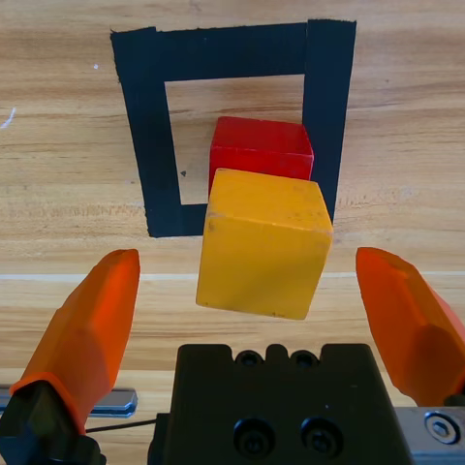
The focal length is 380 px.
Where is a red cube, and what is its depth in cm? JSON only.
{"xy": [258, 145], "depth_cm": 14.9}
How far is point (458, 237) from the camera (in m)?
0.208
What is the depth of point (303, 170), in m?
0.147
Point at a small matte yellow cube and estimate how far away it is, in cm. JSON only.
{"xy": [268, 227], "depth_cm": 11.7}
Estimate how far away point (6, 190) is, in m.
0.205
